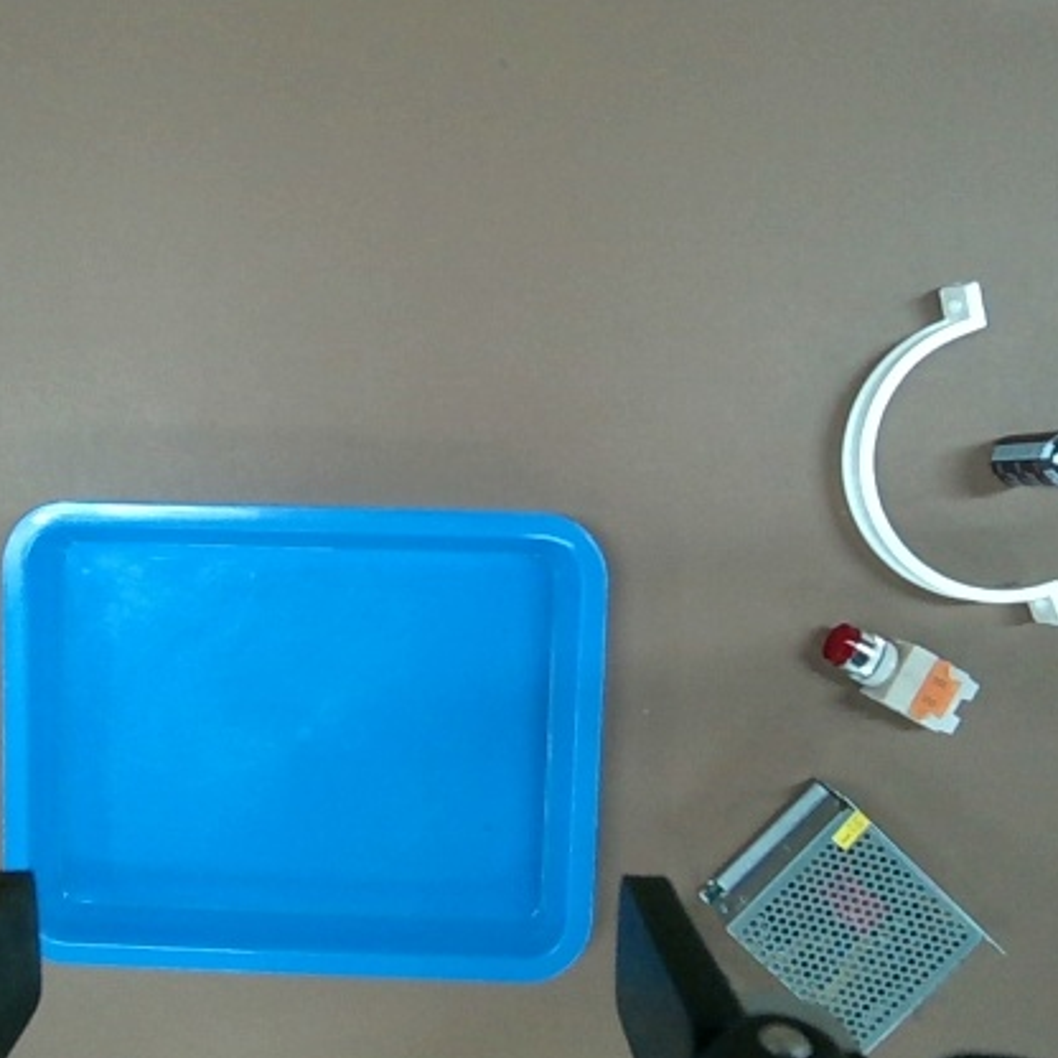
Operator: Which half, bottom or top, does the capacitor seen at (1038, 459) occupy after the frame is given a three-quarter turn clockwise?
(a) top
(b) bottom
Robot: a
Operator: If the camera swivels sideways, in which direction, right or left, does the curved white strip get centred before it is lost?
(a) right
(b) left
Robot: a
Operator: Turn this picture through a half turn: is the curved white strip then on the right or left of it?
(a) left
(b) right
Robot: a
